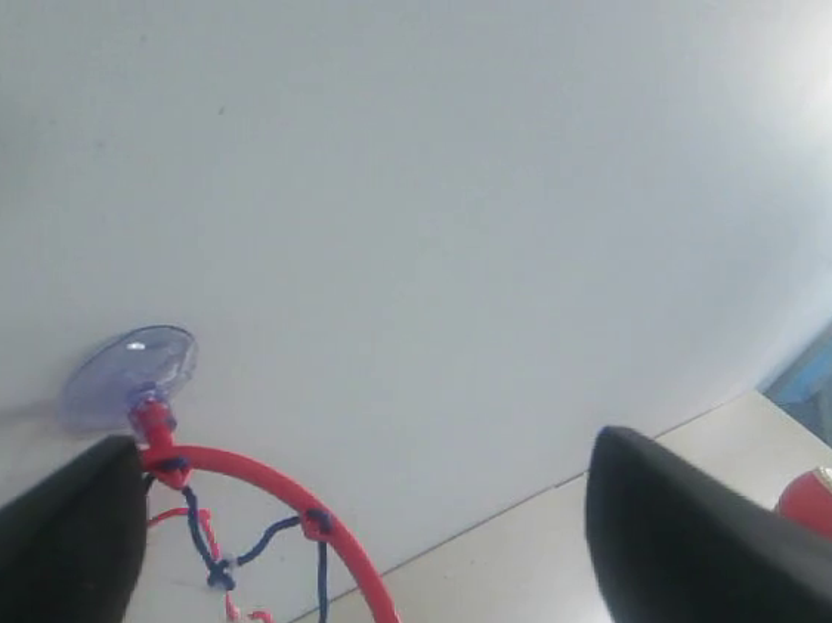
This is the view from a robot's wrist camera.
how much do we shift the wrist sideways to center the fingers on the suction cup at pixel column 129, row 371 6.3 cm to the left
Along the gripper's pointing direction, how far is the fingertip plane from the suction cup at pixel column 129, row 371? 7.0 cm
